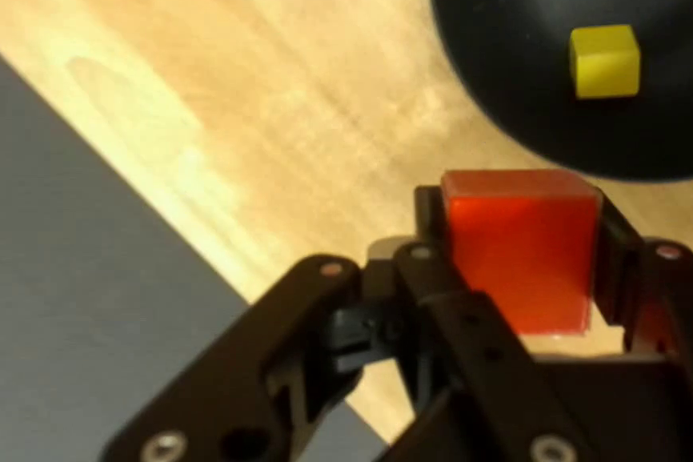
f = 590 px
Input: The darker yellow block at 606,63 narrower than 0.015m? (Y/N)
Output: N
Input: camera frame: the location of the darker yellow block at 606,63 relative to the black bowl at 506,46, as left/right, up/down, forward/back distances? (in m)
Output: 0.044 to the right, 0.010 down and 0.008 back
